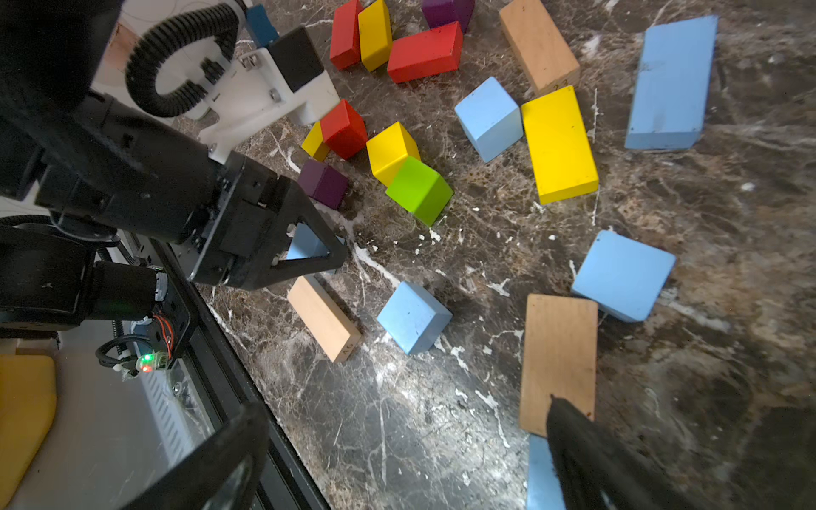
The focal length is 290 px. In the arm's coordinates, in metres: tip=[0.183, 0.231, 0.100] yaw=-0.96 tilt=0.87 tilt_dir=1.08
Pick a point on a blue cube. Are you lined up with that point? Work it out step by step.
Blue cube: at (624, 270)
Spot straight below the gripper: (479, 383)
Gap right in the image ≈ 0.076 m
Gap up in the image ≈ 0.052 m
Image right, in the arm's axes = (cos(yaw), sin(yaw)) = (cos(-0.96), sin(-0.96)) = (0.574, -0.819)
Image up, in the arm's axes = (-sin(yaw), cos(yaw)) = (0.819, 0.574)
Move = gap right · image right + gap up · image up = 0.076 · (0.574, -0.819) + 0.052 · (0.819, 0.574) = (0.086, -0.032) m
New position = tip + move = (0.183, 0.231) + (0.086, -0.032) = (0.269, 0.199) m
Length of the move = √(0.086² + (-0.032)²) = 0.092 m
Lined up (within 0.02 m)? 0.092 ≥ 0.02, so no
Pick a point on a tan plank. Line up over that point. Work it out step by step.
Tan plank: at (562, 319)
Spot straight below the gripper: (479, 383)
Gap right in the image ≈ 0.050 m
Gap up in the image ≈ 0.032 m
Image right, in the arm's axes = (cos(yaw), sin(yaw)) = (cos(-0.96), sin(-0.96)) = (0.574, -0.819)
Image up, in the arm's axes = (-sin(yaw), cos(yaw)) = (0.819, 0.574)
Move = gap right · image right + gap up · image up = 0.050 · (0.574, -0.819) + 0.032 · (0.819, 0.574) = (0.055, -0.023) m
New position = tip + move = (0.183, 0.231) + (0.055, -0.023) = (0.238, 0.208) m
Length of the move = √(0.055² + (-0.023)²) = 0.060 m
Lined up to begin with (within 0.02 m)? 0.060 ≥ 0.02, so no
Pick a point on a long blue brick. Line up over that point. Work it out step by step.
Long blue brick: at (678, 45)
Spot straight below the gripper: (479, 383)
Gap right in the image ≈ 0.120 m
Gap up in the image ≈ 0.163 m
Image right, in the arm's axes = (cos(yaw), sin(yaw)) = (cos(-0.96), sin(-0.96)) = (0.574, -0.819)
Image up, in the arm's axes = (-sin(yaw), cos(yaw)) = (0.819, 0.574)
Move = gap right · image right + gap up · image up = 0.120 · (0.574, -0.819) + 0.163 · (0.819, 0.574) = (0.202, -0.005) m
New position = tip + move = (0.183, 0.231) + (0.202, -0.005) = (0.385, 0.226) m
Length of the move = √(0.202² + (-0.005)²) = 0.202 m
Lined up to begin with (within 0.02 m)? 0.202 ≥ 0.02, so no
